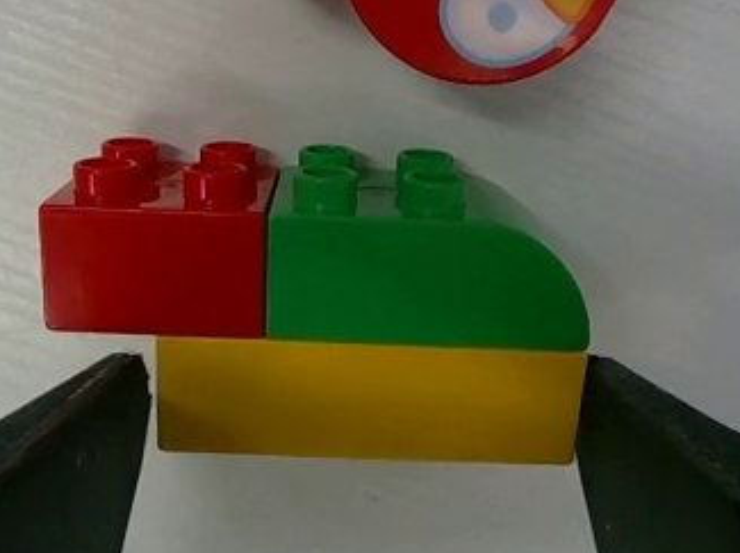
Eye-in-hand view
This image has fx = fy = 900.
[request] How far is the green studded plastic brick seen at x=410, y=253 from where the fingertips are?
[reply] 32 millimeters
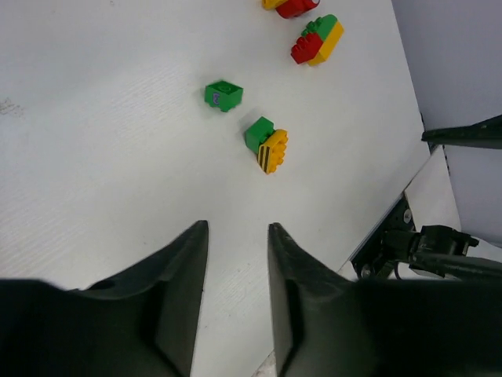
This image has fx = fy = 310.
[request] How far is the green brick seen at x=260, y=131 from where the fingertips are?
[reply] 240 millimeters
